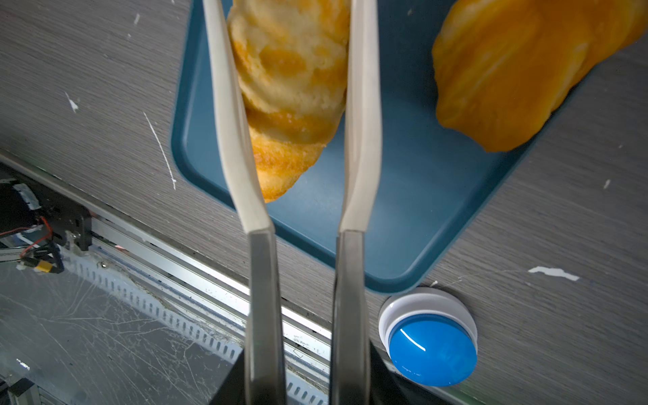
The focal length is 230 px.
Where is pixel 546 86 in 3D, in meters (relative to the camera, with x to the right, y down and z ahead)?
(0.126, -0.059, 0.120)

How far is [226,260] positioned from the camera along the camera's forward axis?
10.58 inches

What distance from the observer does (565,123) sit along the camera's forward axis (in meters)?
0.157

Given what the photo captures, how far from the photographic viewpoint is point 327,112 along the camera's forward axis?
0.106 m

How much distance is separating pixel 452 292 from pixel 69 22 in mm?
448

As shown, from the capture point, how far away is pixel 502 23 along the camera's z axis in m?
0.118

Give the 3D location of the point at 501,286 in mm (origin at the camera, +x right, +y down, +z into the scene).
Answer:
(170, 67, 200)

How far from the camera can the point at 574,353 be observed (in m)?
0.201

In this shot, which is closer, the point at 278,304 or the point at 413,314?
the point at 278,304

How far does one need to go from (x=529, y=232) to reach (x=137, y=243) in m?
0.415

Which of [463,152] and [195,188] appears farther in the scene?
[195,188]

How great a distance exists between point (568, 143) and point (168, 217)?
0.372 meters

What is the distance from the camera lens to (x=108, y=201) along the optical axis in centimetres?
28.8

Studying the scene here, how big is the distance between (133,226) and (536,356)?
455mm

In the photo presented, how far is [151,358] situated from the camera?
1.178ft

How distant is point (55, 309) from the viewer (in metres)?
0.387

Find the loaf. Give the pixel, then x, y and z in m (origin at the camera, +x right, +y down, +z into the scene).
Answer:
(291, 70), at (-0.007, -0.051, 0.092)

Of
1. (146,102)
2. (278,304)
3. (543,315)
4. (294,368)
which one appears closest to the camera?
(278,304)
